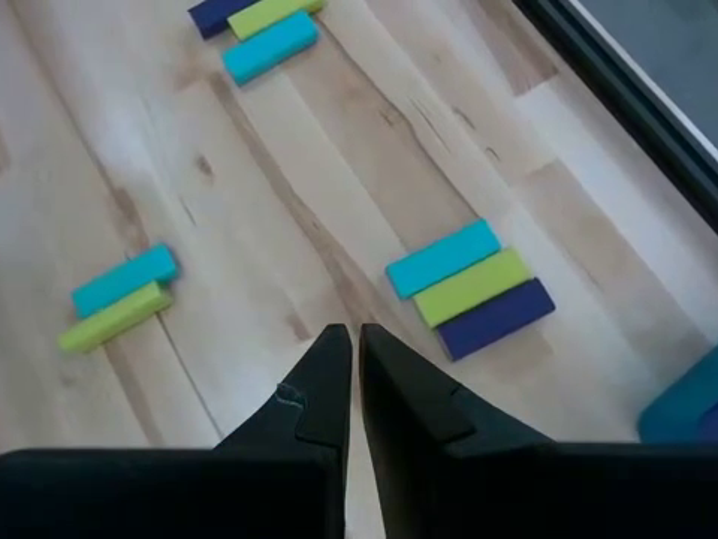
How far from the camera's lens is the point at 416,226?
353mm

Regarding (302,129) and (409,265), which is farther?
(302,129)

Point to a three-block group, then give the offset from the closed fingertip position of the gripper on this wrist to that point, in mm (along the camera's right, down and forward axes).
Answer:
[468, 289], offset (71, -4, 219)

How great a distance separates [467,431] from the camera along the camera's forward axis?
6.4 cm

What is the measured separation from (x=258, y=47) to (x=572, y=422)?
0.35 meters

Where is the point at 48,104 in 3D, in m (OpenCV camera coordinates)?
(-0.255, -0.136, 0.375)

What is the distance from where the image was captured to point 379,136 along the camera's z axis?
36.9 cm

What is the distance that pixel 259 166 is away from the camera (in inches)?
14.30

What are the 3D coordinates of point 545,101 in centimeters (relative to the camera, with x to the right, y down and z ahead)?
(13.9, -12.6, 37.5)

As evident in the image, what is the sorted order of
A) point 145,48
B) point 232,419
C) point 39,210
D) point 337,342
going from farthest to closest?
point 145,48 > point 39,210 > point 232,419 > point 337,342

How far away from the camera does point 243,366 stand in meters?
0.33

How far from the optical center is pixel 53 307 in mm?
337

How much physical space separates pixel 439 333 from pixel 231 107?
23.3 centimetres

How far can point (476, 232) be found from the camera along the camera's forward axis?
0.34 metres

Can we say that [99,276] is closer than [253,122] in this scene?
Yes

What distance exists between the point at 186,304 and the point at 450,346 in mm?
185

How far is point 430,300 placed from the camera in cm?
32.7

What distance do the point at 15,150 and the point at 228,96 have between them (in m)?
0.18
